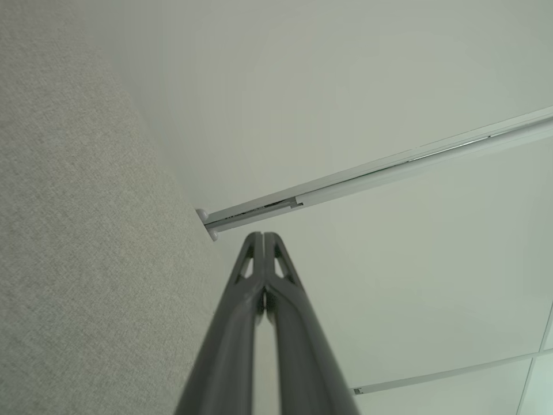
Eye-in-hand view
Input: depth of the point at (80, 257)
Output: Roughly 187mm.
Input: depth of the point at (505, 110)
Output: Roughly 681mm.
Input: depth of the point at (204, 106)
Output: Roughly 658mm.
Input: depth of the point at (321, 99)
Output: Roughly 661mm.
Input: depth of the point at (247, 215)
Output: Roughly 798mm.
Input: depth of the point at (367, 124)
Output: Roughly 690mm.
